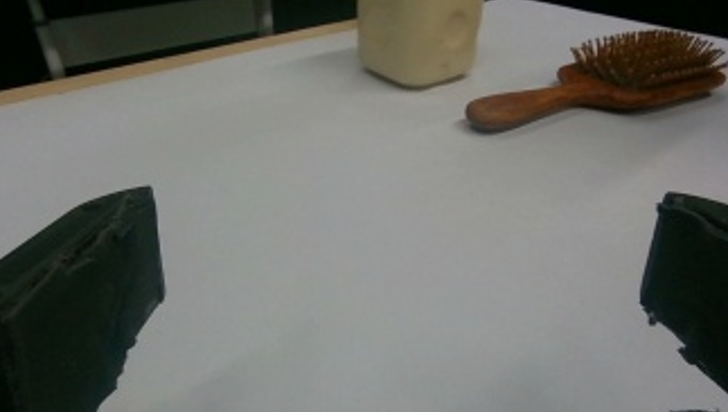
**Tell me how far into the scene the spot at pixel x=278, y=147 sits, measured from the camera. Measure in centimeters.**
That's 30.9 centimeters.

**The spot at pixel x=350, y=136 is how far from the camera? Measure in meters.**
0.325 meters.

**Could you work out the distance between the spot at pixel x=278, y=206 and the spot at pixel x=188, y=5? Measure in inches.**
About 66.0 inches, straight-line.

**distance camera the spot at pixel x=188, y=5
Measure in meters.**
It's about 1.666 meters away.

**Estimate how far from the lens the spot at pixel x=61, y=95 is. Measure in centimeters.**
It's roughly 37.3 centimeters from the lens.

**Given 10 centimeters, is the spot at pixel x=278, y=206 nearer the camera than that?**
no

